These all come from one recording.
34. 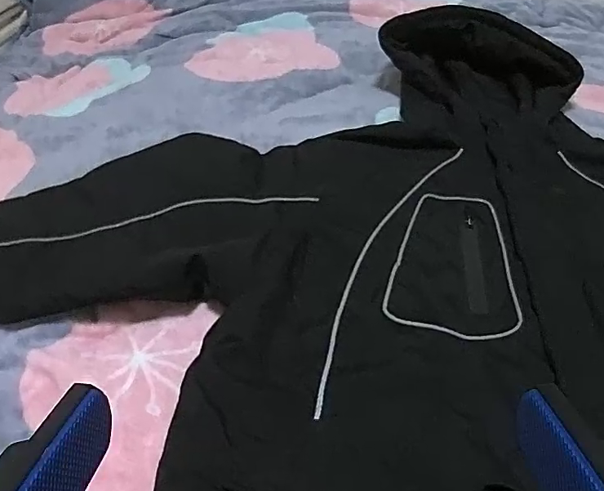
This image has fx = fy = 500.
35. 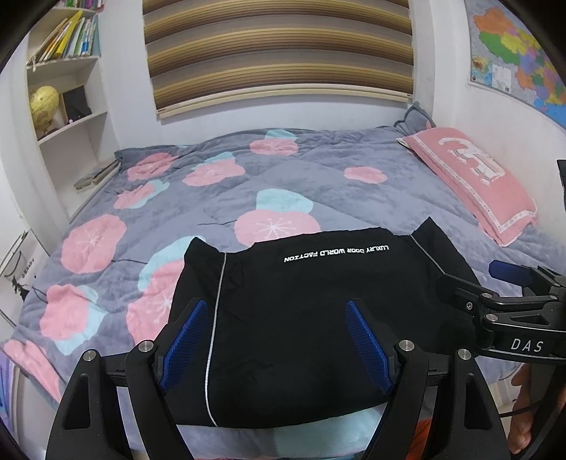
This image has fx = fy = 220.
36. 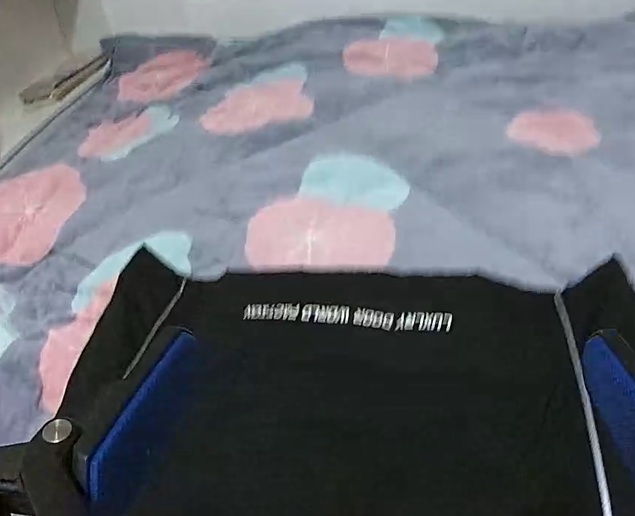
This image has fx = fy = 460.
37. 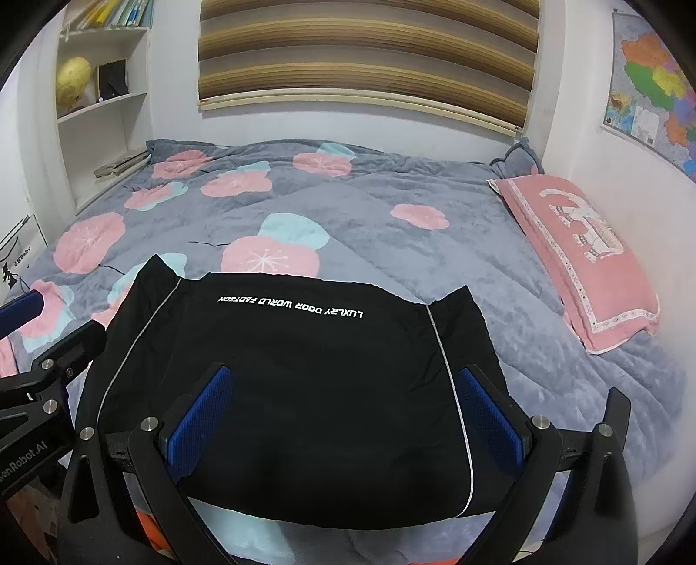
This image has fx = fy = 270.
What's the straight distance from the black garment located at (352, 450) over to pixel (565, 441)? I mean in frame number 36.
6.0 in or so.

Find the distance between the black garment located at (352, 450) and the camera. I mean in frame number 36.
Somewhere near 11.9 in.

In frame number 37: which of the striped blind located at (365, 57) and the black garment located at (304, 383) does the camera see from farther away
The farther one is the striped blind.

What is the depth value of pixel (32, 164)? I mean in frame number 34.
That's 21.7 in.

